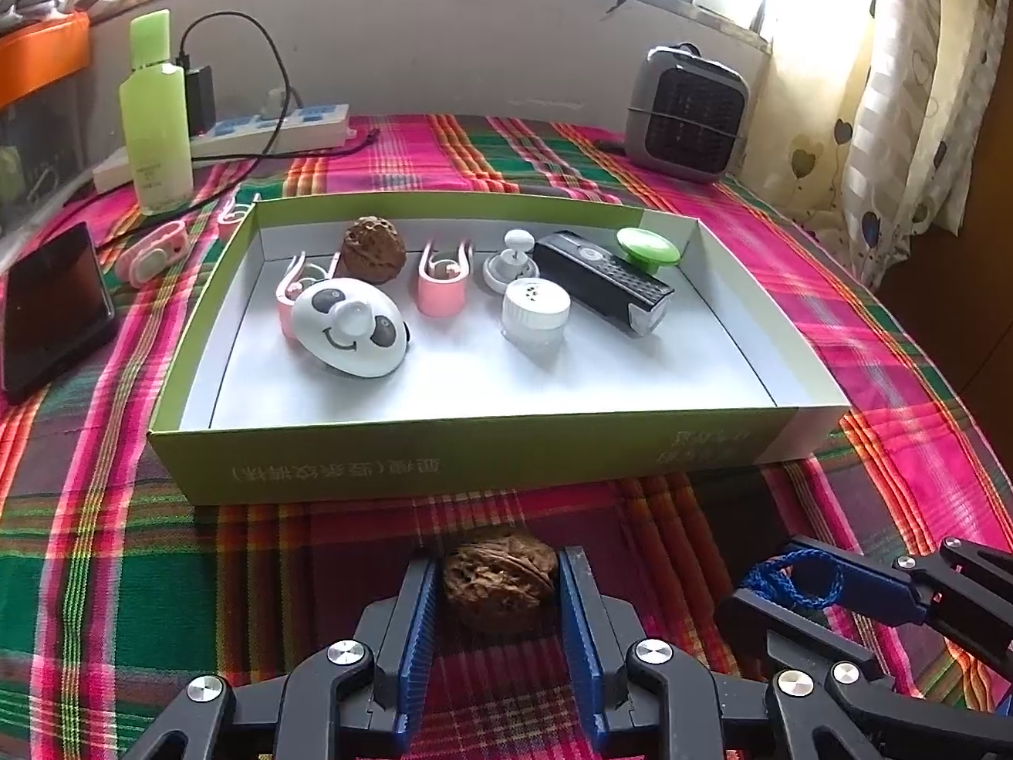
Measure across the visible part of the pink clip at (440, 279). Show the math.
True span ≈ 2.0 cm
Edges: (417, 279), (467, 279)
Span in pixels = 467 − 417 = 50 px
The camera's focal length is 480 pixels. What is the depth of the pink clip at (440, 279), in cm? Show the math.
Depth = focal length × true span / span in pixels = 480 × 2.0 / 50 = 19.2 cm
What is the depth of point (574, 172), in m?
0.347
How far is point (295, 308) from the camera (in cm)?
15.4
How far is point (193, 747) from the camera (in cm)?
5.0
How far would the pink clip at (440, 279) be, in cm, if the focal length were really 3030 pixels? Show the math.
Depth = focal length × true span / span in pixels = 3030 × 2.0 / 50 = 121.2 cm
